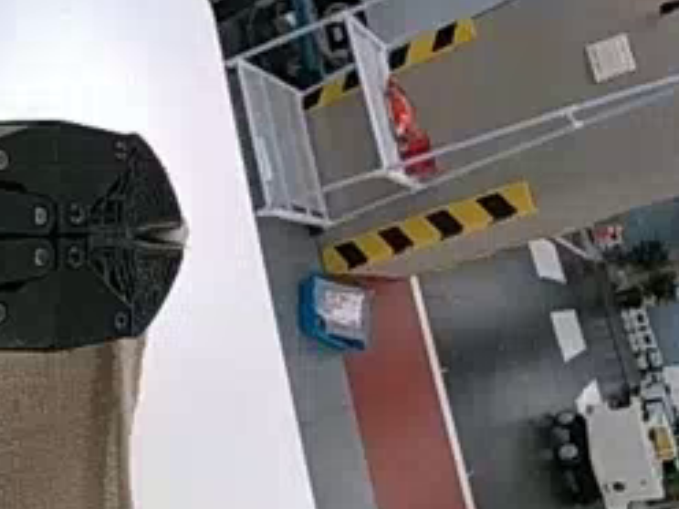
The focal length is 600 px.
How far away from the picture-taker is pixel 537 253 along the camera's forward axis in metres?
6.613

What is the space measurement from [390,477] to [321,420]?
50.1 centimetres

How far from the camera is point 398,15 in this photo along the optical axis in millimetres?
2135

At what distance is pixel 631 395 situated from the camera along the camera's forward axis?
992.2cm

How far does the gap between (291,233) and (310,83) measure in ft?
2.176

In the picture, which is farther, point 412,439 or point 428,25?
point 412,439

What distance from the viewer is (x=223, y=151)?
47.9 cm

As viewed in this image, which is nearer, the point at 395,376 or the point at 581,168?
the point at 581,168

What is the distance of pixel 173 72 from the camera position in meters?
0.455

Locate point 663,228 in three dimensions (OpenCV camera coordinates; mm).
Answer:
(7290, -584, 12814)

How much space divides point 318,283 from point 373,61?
757 mm

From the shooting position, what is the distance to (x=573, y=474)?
4626 mm

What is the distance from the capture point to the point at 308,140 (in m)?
2.247

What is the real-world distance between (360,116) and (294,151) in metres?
0.282

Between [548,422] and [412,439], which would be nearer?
[412,439]

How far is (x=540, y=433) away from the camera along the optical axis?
4393 millimetres

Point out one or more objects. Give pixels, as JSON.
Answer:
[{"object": "towel", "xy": [4, 458]}]

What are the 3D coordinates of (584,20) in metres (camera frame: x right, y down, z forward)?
(0.781, -0.747, 1.812)
